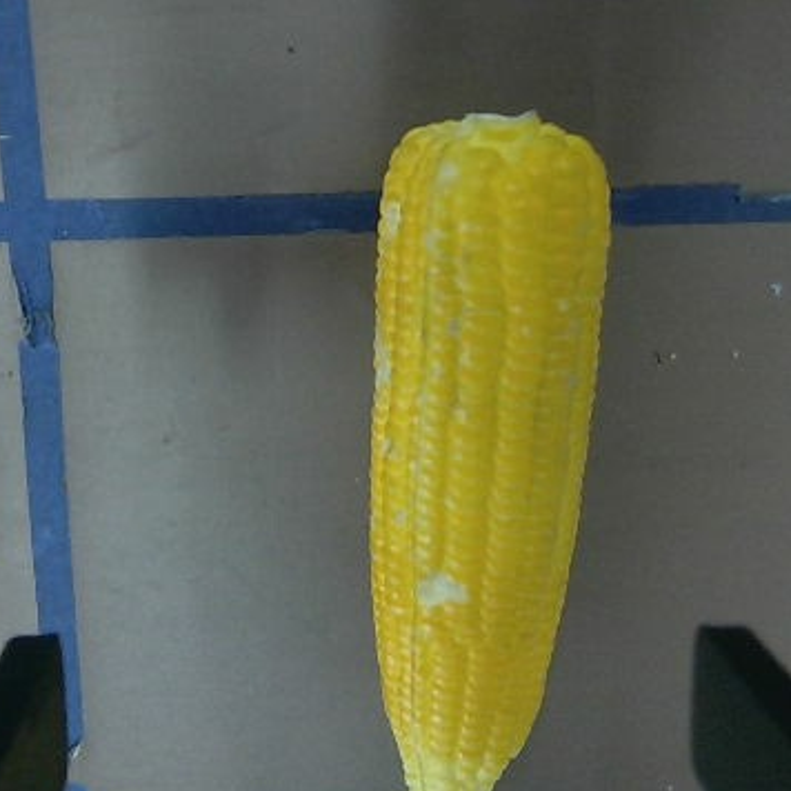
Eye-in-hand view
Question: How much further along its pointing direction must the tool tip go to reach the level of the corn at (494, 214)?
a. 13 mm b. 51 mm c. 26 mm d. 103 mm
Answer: c.

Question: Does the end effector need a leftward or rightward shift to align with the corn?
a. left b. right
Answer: b.

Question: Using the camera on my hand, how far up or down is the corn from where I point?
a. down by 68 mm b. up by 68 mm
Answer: b.

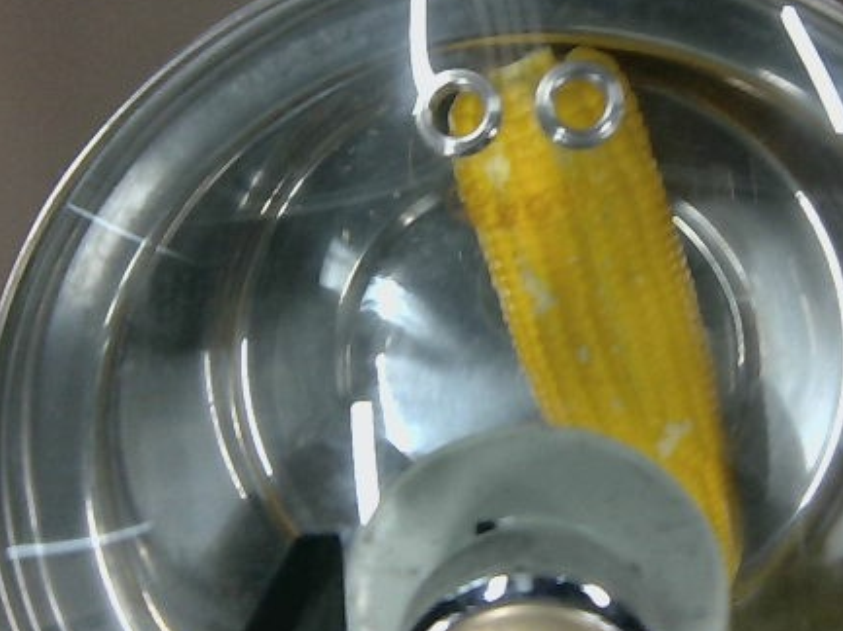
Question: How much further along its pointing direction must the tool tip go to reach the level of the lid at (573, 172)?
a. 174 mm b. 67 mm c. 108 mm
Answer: b.

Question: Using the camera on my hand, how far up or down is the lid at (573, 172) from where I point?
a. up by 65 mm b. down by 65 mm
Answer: a.

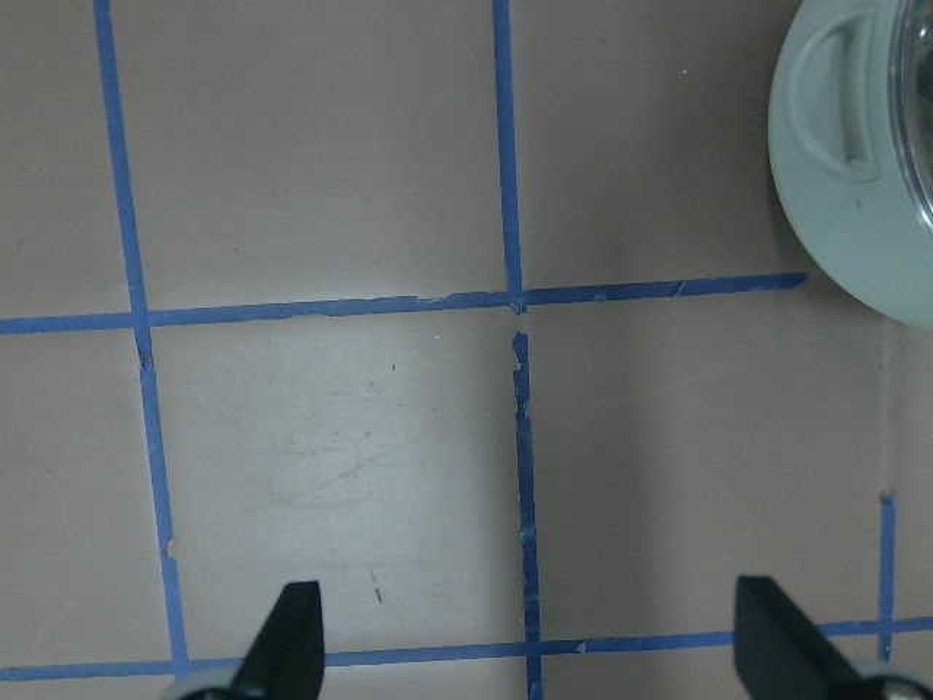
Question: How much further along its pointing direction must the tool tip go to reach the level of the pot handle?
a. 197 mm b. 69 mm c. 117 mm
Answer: a.

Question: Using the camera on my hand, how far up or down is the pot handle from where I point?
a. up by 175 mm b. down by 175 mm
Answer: a.

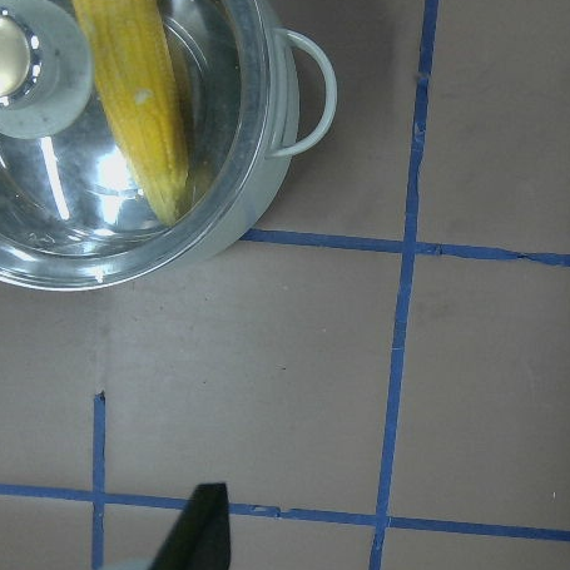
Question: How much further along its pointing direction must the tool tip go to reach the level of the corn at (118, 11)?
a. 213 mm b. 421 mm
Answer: a.

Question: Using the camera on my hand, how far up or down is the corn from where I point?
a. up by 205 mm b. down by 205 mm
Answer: a.

